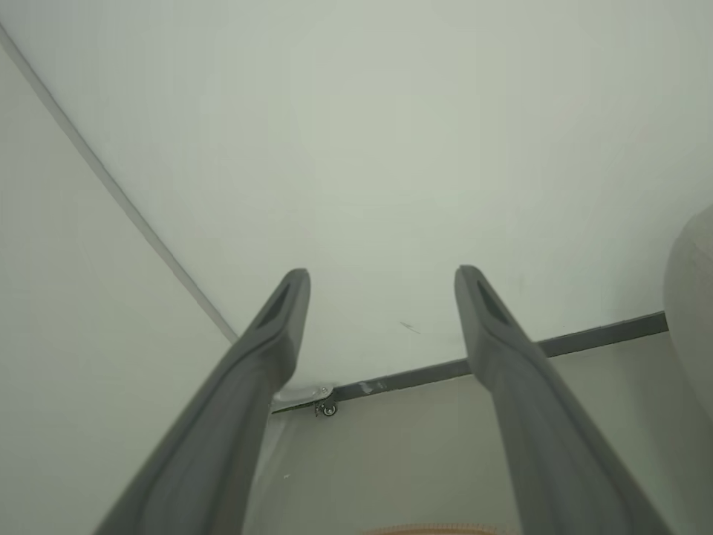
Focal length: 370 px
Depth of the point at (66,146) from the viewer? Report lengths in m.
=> Approximately 0.862m.
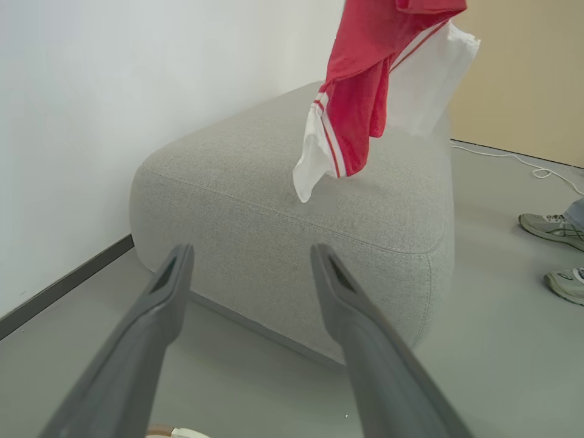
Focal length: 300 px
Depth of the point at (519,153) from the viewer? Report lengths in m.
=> Approximately 1.947m.
